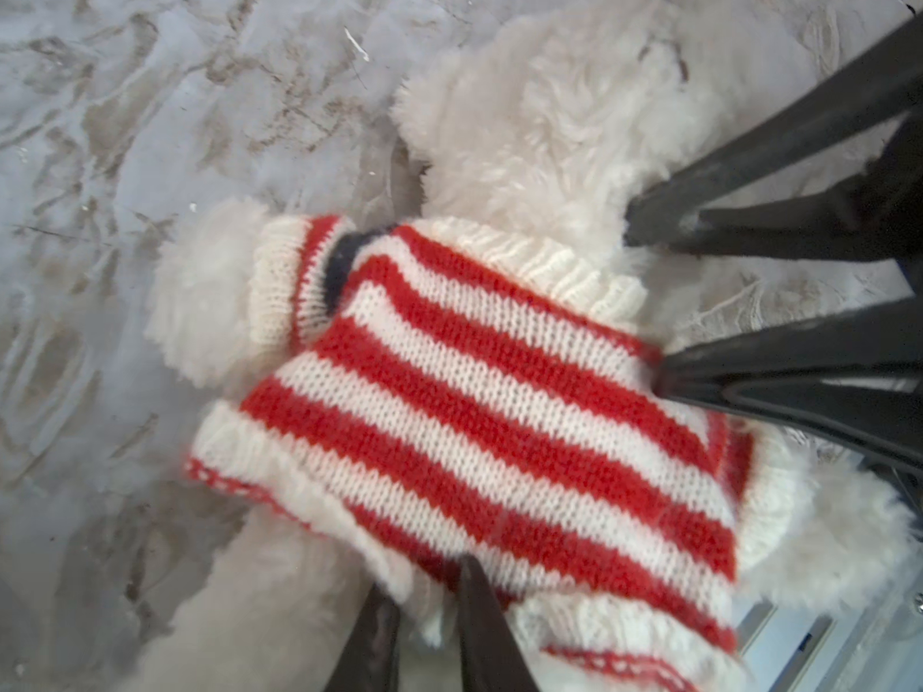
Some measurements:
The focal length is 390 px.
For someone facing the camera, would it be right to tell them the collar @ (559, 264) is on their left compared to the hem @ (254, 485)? Yes
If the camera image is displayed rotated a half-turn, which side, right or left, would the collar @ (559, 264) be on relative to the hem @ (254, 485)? Left
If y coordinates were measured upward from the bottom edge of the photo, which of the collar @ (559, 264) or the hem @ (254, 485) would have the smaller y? The hem
